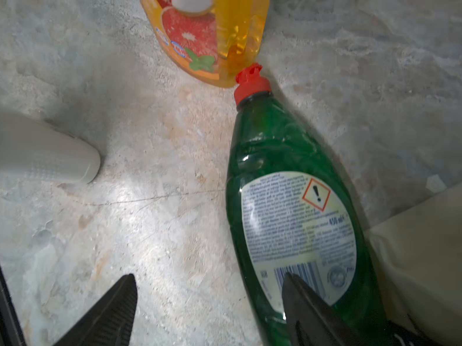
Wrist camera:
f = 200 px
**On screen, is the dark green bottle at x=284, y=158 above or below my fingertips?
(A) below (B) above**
B

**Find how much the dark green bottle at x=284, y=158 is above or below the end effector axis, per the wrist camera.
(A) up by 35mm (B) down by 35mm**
A

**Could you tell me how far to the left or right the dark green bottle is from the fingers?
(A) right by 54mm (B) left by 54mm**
A

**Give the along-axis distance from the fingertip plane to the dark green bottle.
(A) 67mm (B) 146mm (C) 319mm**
A

